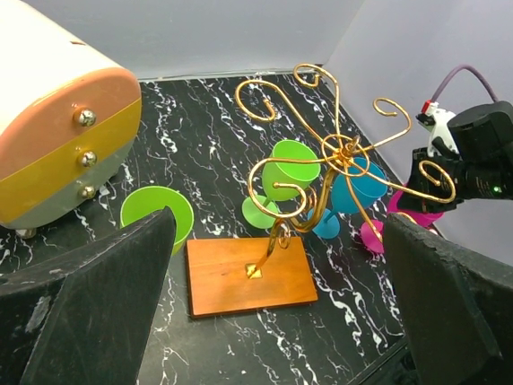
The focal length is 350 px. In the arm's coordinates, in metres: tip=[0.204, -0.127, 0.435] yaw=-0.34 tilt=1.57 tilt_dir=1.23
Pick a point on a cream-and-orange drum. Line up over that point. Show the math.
Cream-and-orange drum: pixel (70, 104)
Going straight down, the gripper lands at: (140, 381)
Gap right in the image ≈ -0.158 m
Gap up in the image ≈ 0.217 m
Image right, in the arm's axes = (cos(yaw), sin(yaw)) = (cos(-0.34), sin(-0.34)) = (0.943, -0.333)
Image up, in the arm's axes = (-sin(yaw), cos(yaw)) = (0.333, 0.943)
Move = gap right × image right + gap up × image up = -0.158 × (0.943, -0.333) + 0.217 × (0.333, 0.943) = (-0.077, 0.257) m
Target = tip + move = (0.204, -0.127) + (-0.077, 0.257) = (0.127, 0.130) m
Length of the move = √((-0.077)² + 0.257²) = 0.268 m
Lined up to begin with (within 0.02 m)? 0.268 ≥ 0.02, so no
